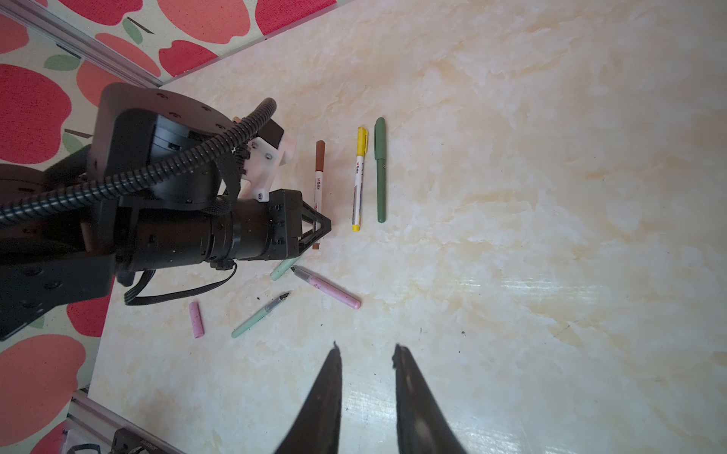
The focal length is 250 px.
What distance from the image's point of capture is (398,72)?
14.56 inches

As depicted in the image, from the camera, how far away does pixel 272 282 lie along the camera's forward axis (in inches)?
15.47

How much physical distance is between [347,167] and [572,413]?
1.130 feet

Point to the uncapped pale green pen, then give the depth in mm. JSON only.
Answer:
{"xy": [257, 316], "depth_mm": 382}

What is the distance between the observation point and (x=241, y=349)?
393 millimetres

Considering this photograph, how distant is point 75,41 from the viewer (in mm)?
582

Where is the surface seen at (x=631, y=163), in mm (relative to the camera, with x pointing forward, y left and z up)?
(239, -249, 46)

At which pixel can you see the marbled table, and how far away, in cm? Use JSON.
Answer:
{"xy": [550, 196], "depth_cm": 26.1}

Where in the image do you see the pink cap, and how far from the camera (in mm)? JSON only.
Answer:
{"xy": [196, 318], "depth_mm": 437}

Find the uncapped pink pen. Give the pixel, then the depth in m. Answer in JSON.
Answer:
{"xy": [328, 289], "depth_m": 0.340}

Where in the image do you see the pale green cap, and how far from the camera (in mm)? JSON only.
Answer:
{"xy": [281, 269], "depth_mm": 379}

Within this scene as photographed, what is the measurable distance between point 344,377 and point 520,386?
0.192 m

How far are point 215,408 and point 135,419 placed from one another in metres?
0.213

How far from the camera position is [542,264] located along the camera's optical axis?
253 millimetres

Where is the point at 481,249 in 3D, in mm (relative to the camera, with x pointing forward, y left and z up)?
(279, -125, -34)

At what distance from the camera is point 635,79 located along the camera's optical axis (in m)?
0.250

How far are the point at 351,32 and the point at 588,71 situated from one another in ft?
1.104

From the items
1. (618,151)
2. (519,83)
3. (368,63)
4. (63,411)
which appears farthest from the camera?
(63,411)

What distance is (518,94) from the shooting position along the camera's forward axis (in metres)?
0.294

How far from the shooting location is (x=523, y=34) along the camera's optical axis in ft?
1.000

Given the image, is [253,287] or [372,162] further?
[253,287]

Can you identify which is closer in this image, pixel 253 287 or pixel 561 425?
pixel 561 425
